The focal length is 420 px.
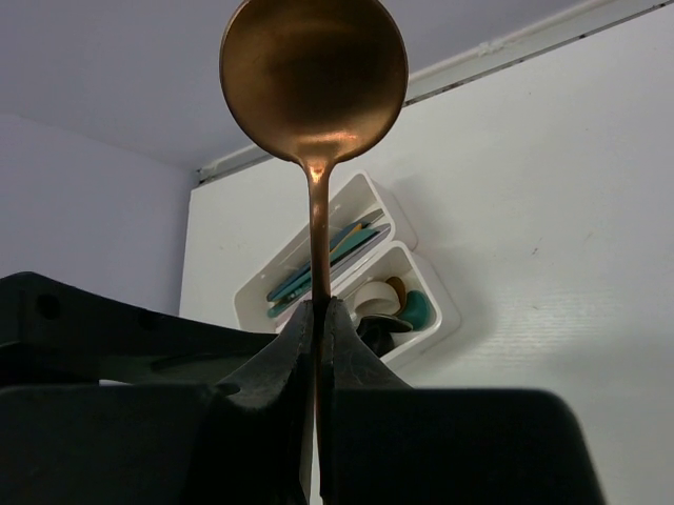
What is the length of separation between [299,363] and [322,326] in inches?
1.16

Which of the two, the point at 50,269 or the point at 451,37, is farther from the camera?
the point at 50,269

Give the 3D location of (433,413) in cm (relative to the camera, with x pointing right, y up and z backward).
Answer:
(0.7, -1.2, -3.2)

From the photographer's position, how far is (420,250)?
45.3 centimetres

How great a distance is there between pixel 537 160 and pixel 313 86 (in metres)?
0.328

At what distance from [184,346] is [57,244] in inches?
26.36

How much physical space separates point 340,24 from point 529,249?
318 millimetres

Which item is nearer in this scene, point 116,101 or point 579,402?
point 579,402

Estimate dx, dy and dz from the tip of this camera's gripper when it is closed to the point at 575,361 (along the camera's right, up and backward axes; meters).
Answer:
(0.198, -0.067, -0.187)

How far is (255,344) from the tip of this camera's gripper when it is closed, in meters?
0.034

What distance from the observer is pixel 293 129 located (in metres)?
0.123

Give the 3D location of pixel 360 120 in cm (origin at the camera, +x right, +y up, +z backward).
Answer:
(0.6, 4.0, -12.3)

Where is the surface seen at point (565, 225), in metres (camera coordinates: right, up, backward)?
(0.196, 0.026, -0.358)

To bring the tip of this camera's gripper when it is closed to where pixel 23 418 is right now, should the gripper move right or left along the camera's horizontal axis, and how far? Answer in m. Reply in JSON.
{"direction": "left", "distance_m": 0.020}

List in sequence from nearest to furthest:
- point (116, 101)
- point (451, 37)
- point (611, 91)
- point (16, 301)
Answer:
point (16, 301) → point (611, 91) → point (451, 37) → point (116, 101)

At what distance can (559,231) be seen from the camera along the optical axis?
1.182 feet

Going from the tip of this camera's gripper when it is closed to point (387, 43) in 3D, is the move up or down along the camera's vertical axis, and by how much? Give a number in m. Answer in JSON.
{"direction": "up", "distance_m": 0.079}

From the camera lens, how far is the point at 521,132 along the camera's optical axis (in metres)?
0.397

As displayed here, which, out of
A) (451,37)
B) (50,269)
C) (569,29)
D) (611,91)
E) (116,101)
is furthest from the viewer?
(50,269)

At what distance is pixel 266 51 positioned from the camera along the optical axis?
116 millimetres

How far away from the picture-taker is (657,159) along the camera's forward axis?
32.1cm

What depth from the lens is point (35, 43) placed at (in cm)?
47.2

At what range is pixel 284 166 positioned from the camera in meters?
0.639

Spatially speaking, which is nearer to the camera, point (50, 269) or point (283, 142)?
point (283, 142)

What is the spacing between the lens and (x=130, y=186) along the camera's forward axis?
76.7 centimetres

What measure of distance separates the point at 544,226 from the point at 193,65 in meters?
0.439

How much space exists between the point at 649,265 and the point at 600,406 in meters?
0.115
